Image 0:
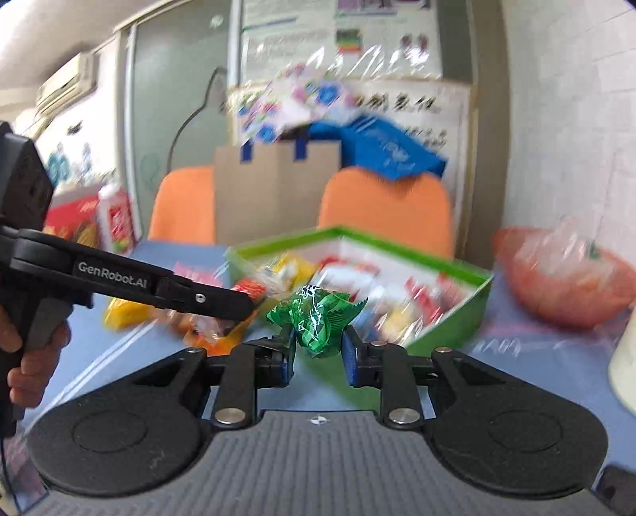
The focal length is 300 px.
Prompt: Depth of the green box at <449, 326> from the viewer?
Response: 23.9cm

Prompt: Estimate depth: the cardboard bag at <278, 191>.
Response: 86.8cm

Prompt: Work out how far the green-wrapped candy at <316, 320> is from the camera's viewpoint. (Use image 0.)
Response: 12.6cm

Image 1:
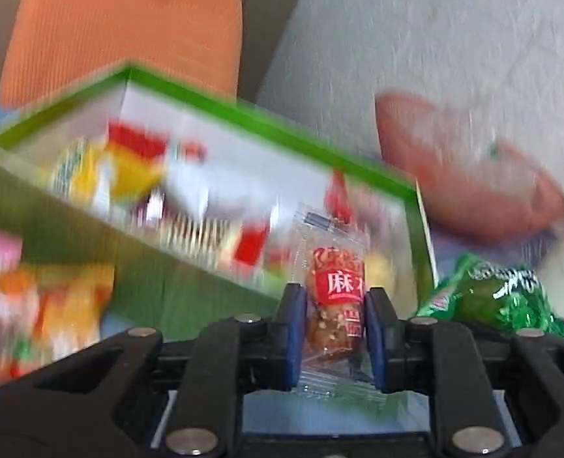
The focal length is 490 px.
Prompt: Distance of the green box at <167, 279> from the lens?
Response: 23.1cm

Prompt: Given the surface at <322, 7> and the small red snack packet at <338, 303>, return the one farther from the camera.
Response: the surface at <322, 7>

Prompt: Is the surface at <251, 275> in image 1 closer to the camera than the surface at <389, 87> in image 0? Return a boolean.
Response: true

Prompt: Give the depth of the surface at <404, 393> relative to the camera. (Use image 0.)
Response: 6.5cm

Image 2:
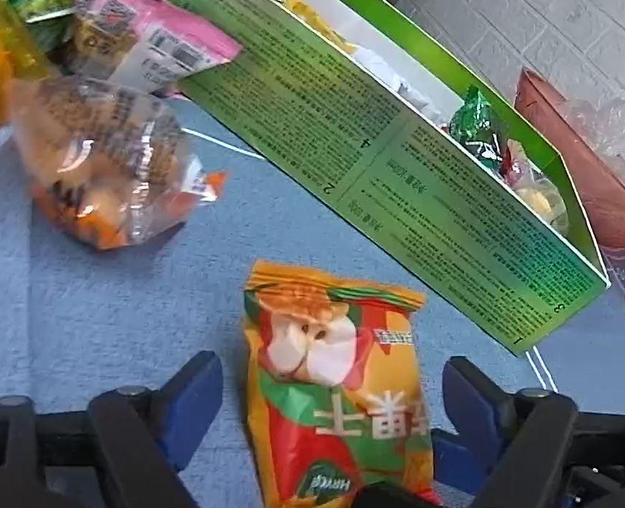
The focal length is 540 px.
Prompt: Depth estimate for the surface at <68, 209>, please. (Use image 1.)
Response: 22.0cm

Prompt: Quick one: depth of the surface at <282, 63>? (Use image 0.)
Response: 93.2cm

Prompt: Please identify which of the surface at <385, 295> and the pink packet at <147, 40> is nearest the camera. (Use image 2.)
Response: the surface at <385, 295>

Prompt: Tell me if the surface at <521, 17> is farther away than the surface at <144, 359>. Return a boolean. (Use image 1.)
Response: true

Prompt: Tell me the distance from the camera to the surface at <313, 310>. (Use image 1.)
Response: 14.7cm

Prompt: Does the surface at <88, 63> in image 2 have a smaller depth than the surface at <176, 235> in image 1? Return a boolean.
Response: true

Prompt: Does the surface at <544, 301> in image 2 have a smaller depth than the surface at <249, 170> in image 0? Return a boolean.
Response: true

